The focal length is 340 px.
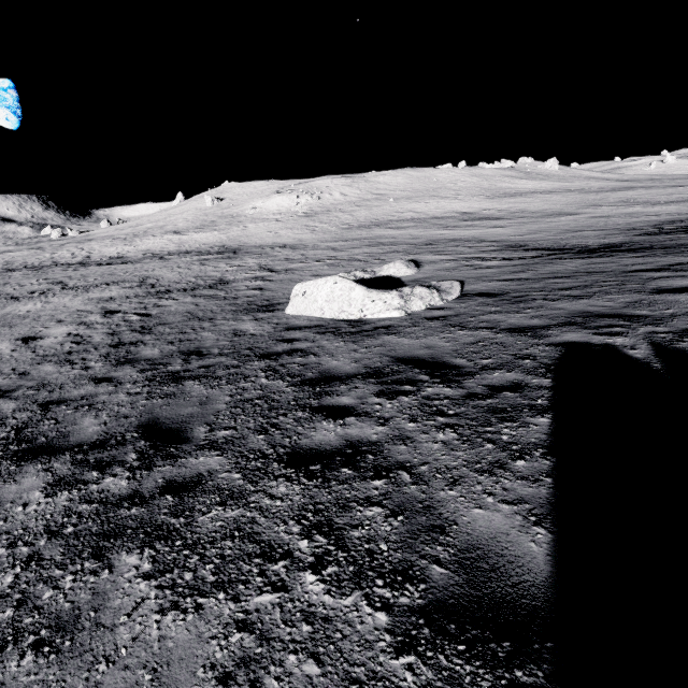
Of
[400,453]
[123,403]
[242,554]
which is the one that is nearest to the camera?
[242,554]

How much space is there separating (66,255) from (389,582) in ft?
183

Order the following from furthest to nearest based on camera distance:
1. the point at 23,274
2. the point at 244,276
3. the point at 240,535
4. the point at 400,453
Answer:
the point at 23,274 → the point at 244,276 → the point at 400,453 → the point at 240,535

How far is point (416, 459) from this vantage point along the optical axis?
345 cm

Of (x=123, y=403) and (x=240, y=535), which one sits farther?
(x=123, y=403)

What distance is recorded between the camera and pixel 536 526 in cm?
250

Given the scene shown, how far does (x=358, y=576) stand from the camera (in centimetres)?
234

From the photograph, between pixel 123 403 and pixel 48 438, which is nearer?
pixel 48 438

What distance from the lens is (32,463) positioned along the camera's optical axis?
4492mm

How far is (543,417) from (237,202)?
250 feet

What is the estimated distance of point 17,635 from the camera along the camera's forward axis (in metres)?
2.30

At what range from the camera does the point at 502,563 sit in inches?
89.4

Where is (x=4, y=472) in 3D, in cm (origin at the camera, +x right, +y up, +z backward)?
(-433, -164, -439)

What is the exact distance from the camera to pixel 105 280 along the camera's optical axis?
23484 mm

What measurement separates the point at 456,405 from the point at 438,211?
4465 cm

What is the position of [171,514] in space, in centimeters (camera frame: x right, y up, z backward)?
(-162, -160, -322)

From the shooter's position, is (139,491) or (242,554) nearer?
(242,554)

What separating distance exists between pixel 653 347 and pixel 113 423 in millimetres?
8265

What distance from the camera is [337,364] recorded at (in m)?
6.38

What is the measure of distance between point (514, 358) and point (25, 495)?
21.9 ft

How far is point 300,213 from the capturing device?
51719 millimetres

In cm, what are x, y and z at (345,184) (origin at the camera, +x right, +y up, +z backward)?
(30, 2937, -6328)

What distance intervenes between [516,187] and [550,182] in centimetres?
1212
